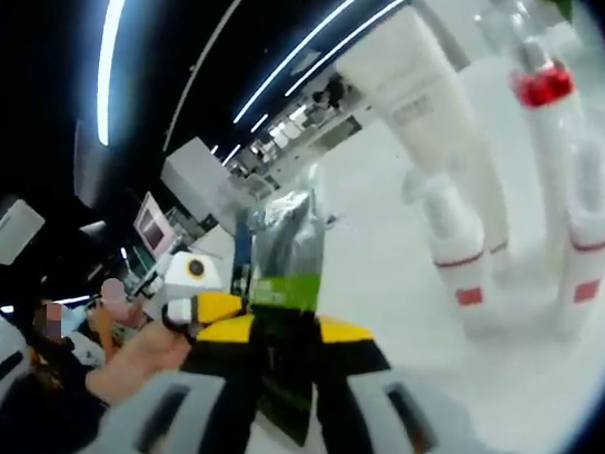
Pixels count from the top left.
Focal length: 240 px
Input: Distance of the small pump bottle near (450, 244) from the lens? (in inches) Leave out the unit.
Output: 3.4
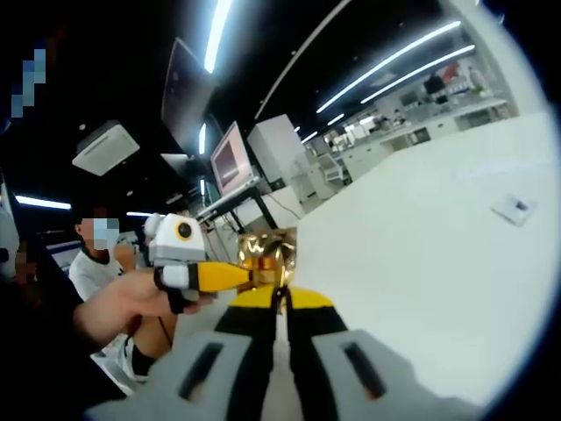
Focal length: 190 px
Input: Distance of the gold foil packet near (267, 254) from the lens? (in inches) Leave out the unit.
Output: 5.5
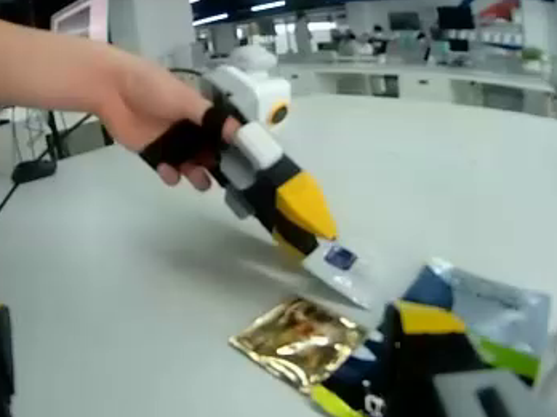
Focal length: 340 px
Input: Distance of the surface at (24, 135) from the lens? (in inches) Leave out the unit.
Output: 60.8
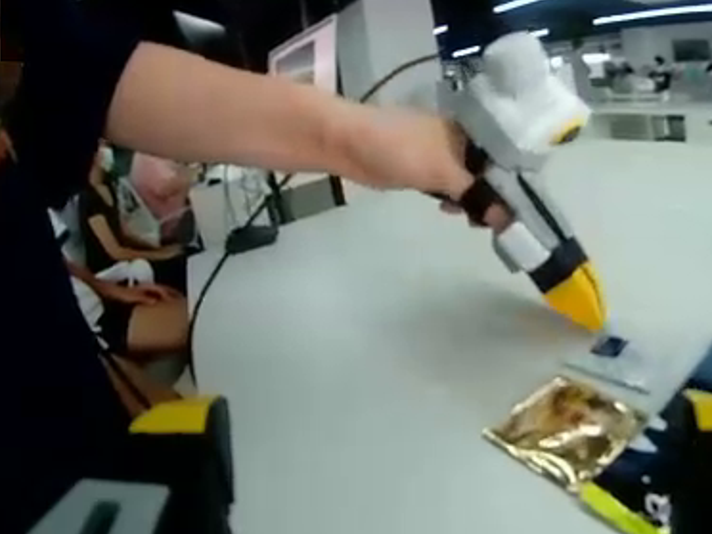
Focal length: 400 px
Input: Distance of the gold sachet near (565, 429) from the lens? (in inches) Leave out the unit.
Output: 6.8
